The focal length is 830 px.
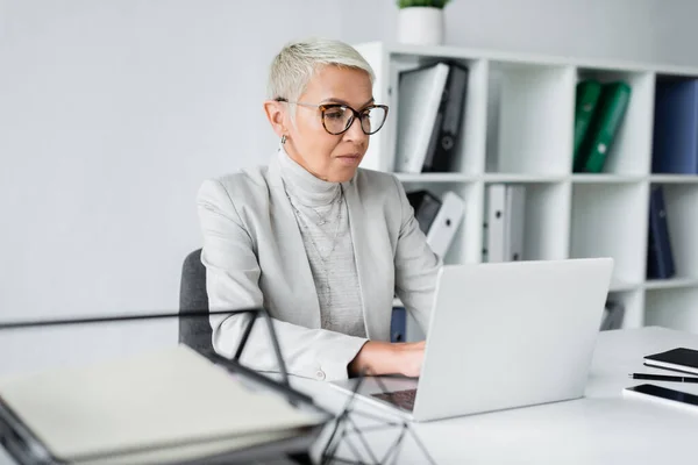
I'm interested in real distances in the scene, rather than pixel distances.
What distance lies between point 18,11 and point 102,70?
0.28 metres

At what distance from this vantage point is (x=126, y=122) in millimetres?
2494

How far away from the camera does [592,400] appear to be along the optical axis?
1.29 m

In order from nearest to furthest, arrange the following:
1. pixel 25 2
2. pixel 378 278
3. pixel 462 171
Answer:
pixel 378 278
pixel 25 2
pixel 462 171

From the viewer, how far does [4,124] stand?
2322 millimetres

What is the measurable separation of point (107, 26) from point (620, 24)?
209cm

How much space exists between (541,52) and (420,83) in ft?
2.49

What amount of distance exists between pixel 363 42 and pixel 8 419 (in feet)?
7.69

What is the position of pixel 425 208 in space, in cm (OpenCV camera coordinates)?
(25, -8, 277)

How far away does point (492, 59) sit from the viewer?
8.93 feet

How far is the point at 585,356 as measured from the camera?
1.27 m

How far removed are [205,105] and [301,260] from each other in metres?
1.06

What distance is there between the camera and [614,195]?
316 cm

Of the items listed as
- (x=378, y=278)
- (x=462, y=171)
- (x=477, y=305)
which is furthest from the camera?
(x=462, y=171)

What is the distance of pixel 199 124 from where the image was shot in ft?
8.57

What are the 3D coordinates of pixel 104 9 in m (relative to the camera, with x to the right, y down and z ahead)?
(-0.71, -0.65, 2.43)

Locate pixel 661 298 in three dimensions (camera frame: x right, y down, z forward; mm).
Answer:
(1267, 267, 3387)

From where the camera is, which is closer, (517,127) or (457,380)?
(457,380)

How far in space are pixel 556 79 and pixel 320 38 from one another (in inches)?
53.8

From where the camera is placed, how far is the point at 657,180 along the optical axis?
121 inches

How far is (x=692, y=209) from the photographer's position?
3.33 m

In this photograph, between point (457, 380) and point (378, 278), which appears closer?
point (457, 380)

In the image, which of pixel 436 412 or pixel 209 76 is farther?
pixel 209 76
